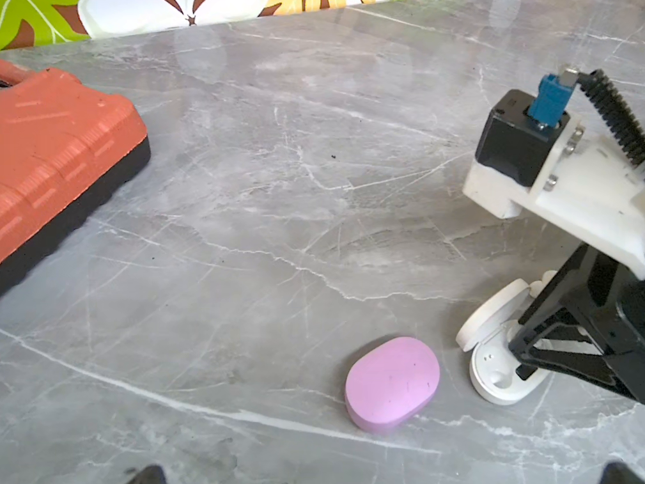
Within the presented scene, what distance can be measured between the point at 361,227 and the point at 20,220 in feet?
0.743

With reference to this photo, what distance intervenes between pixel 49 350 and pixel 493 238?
319 mm

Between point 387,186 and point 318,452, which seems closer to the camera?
point 318,452

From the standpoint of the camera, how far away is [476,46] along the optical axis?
521 millimetres

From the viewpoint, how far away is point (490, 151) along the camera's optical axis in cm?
19.0

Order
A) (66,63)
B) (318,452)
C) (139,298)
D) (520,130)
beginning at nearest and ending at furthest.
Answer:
(520,130)
(318,452)
(139,298)
(66,63)

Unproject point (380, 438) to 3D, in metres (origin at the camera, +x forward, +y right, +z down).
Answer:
(0.252, 0.036, 0.109)

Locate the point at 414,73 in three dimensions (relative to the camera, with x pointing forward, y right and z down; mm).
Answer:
(483, 108, -179)

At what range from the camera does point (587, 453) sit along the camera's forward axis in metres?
0.239

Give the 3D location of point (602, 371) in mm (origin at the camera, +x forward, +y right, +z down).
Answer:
(206, 147, 64)

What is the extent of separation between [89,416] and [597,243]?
285mm

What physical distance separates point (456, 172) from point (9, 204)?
33.1cm

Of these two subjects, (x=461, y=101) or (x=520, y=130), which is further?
(x=461, y=101)

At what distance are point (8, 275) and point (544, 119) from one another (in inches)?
13.18

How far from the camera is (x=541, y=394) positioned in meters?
0.262

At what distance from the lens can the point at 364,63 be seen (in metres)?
0.495

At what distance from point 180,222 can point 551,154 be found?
0.276 meters

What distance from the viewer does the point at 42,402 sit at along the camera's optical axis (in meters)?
0.275

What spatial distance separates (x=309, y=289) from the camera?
12.40 inches

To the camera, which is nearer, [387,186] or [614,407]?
[614,407]

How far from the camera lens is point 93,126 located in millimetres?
336

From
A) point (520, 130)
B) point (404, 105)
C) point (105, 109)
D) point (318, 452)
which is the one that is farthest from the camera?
point (404, 105)

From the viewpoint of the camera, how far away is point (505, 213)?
19.9 centimetres
